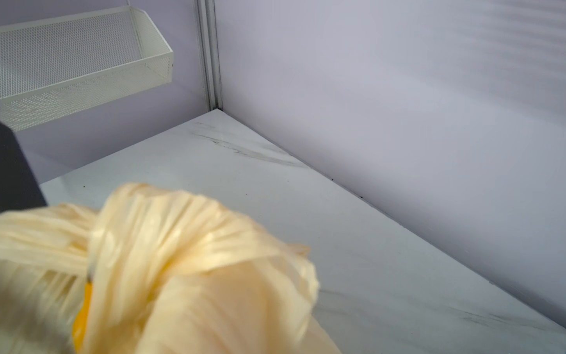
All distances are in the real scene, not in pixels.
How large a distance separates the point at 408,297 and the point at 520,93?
0.24 m

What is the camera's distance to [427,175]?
1.303 feet

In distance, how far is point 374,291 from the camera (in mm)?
347

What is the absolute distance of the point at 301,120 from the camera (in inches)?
20.41

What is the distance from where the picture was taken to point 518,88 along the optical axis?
11.81 inches

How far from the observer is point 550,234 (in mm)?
330

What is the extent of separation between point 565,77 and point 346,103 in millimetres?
227

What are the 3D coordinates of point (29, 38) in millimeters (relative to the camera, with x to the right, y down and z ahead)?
(-388, -198, 367)

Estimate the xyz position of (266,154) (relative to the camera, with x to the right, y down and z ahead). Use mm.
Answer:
(-37, -42, 541)

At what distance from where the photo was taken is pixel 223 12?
555 millimetres

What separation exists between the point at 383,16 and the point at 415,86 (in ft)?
0.30

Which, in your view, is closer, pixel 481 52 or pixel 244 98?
pixel 481 52

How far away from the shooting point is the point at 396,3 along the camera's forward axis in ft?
1.11

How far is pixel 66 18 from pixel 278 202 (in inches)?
17.36

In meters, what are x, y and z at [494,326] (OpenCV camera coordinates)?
(0.243, 0.163, 0.330)

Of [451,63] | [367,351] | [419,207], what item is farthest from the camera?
[419,207]

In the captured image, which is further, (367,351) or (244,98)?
(244,98)

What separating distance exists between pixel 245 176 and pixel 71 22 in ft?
1.21

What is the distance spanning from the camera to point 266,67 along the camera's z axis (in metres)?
0.53

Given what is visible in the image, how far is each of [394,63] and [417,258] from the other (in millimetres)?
249

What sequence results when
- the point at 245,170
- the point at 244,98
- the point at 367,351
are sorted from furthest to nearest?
the point at 244,98, the point at 245,170, the point at 367,351

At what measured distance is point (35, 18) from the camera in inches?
14.80
